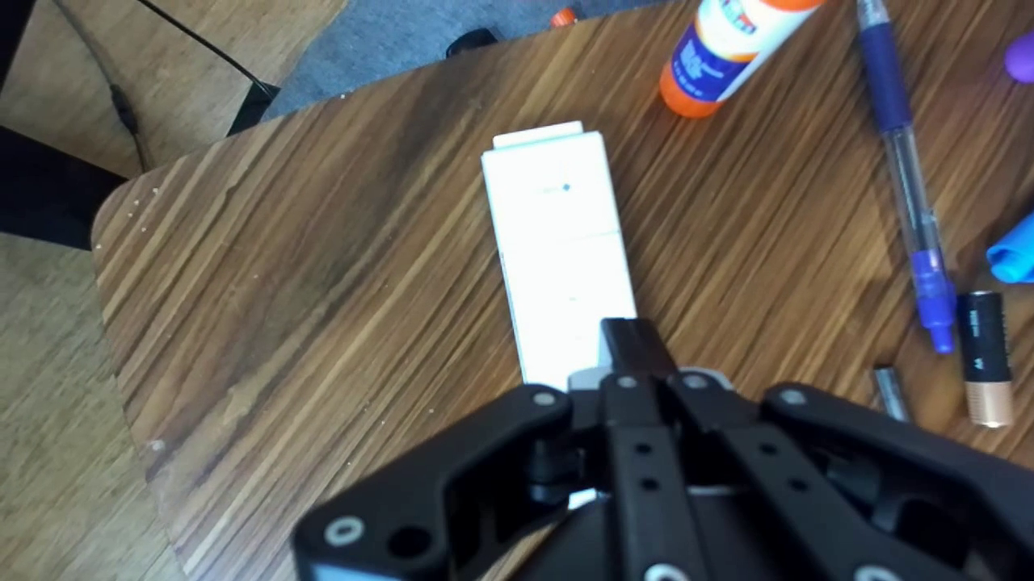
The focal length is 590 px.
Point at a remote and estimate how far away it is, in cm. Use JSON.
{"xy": [556, 242], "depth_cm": 21.2}
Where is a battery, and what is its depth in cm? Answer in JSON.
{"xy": [983, 355], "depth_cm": 21.6}
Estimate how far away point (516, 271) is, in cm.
21.2
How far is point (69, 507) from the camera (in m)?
1.146
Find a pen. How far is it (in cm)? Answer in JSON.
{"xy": [905, 160], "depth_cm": 22.3}
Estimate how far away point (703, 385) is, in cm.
12.6
